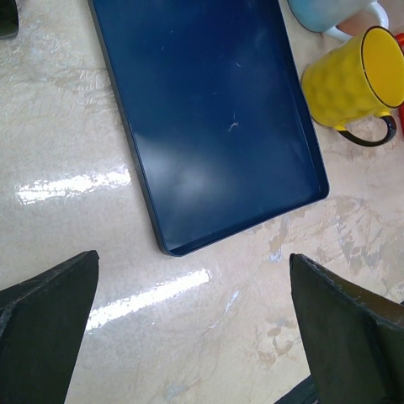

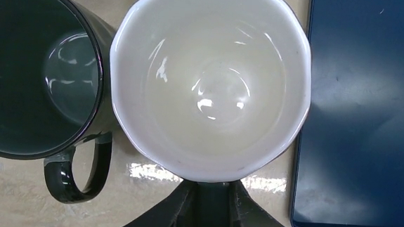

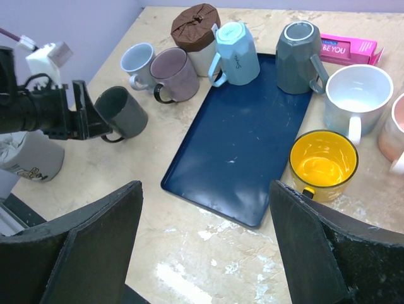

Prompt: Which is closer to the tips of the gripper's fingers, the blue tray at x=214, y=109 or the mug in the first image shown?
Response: The blue tray

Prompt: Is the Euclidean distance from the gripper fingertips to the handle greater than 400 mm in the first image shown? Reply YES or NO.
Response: NO

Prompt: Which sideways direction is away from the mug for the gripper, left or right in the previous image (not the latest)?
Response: Right

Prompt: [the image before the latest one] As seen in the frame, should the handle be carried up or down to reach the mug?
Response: Up

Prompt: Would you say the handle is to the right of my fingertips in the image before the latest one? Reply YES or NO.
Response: NO

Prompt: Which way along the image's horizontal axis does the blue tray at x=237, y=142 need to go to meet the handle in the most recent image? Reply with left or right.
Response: Right

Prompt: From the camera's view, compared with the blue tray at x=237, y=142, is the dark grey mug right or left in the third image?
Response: Right

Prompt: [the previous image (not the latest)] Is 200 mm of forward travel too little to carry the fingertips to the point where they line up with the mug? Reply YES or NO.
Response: NO

